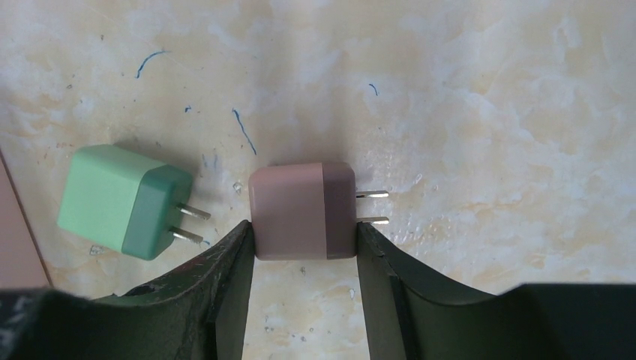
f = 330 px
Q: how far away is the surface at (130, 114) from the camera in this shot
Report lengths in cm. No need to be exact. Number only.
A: 16
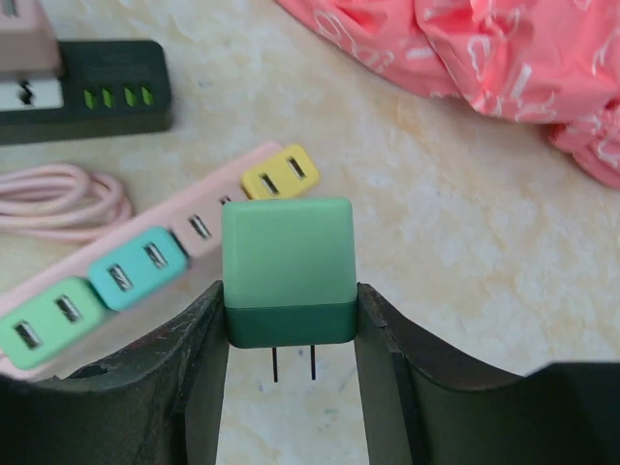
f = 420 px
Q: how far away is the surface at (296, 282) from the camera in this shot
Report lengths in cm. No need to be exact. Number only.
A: 13
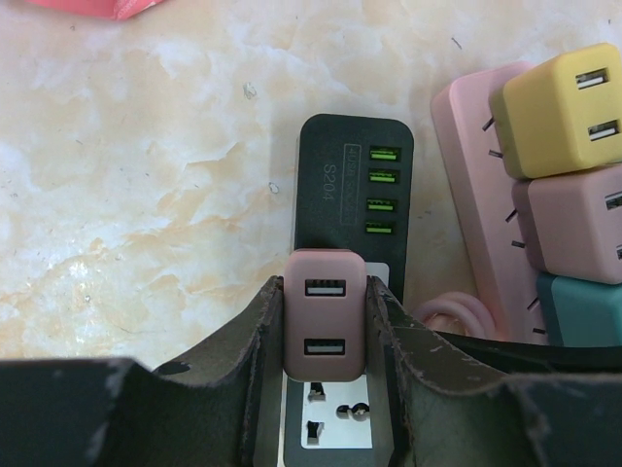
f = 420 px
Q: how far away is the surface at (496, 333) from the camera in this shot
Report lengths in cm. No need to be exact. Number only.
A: 19
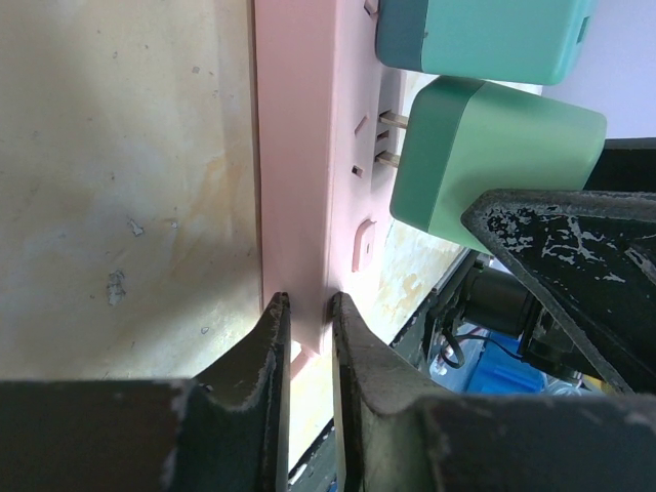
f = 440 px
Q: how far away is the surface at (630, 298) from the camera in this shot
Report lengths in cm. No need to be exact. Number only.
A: 11
